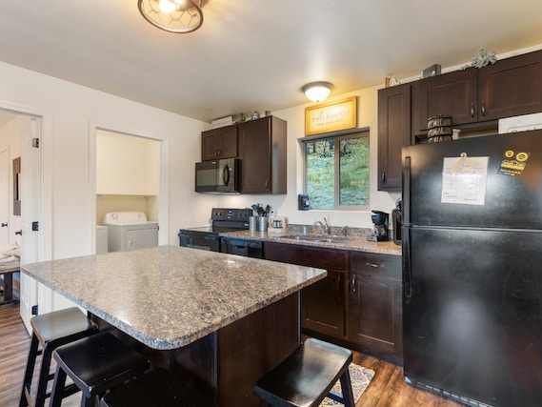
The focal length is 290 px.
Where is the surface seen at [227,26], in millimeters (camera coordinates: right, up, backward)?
(-287, 1166, -1882)

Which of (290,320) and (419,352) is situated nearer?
(290,320)

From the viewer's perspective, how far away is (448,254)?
1748 millimetres

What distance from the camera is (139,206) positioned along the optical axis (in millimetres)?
5292

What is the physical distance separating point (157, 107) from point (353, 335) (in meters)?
3.24

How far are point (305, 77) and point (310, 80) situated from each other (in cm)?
8

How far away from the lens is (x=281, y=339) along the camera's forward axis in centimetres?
133

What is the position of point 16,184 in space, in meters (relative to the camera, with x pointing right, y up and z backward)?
(-3.40, 0.26, -3.85)

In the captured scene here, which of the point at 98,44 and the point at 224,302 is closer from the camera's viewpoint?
the point at 224,302

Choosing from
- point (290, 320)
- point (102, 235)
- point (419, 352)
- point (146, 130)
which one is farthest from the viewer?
point (102, 235)

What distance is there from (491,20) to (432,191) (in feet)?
3.77

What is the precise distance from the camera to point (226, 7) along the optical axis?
1.70 m

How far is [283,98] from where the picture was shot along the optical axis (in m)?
3.16

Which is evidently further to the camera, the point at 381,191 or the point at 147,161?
the point at 147,161

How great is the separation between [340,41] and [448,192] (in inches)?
50.1

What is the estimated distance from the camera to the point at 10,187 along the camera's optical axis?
13.3ft

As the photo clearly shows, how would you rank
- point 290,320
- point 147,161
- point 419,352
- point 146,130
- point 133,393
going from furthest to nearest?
point 147,161 > point 146,130 > point 419,352 > point 290,320 > point 133,393

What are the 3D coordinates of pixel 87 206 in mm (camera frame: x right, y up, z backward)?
(-1831, -28, -2864)

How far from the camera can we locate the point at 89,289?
3.72ft

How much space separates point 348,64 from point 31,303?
3.58 m

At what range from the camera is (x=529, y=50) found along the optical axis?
2121 millimetres

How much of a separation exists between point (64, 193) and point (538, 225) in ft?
11.8

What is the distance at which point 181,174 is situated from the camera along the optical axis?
12.4 ft
